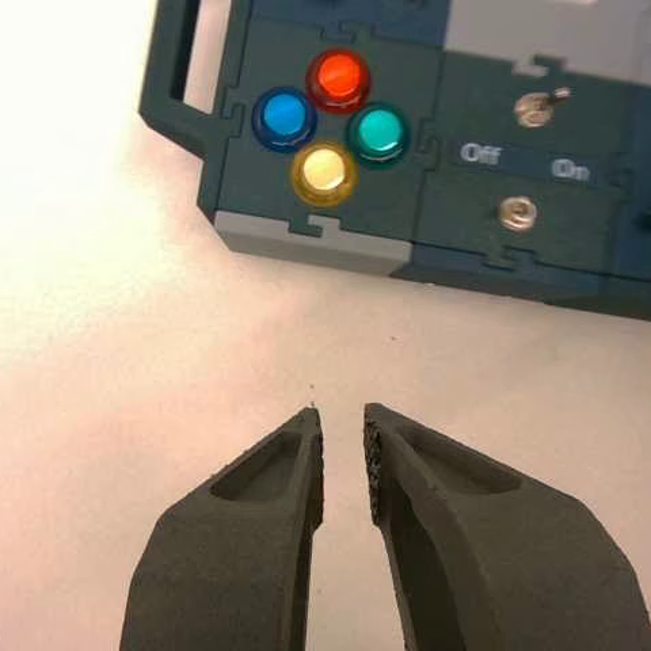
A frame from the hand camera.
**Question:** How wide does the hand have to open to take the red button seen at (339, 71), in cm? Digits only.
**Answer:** 3.0

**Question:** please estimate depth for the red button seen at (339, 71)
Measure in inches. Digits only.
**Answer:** 11.3

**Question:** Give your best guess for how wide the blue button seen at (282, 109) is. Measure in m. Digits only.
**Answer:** 0.031

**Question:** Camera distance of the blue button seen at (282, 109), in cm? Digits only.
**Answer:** 28.6

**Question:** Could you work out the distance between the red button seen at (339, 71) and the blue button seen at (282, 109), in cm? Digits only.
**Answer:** 3.4

